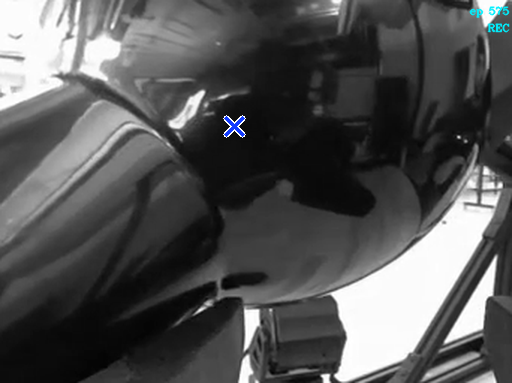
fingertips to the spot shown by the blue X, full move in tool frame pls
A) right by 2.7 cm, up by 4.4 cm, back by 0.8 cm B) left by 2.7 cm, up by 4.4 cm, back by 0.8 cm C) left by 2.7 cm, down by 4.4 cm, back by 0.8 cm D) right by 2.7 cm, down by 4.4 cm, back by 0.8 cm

B

